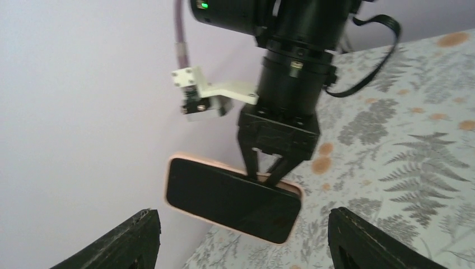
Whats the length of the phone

5.9 in

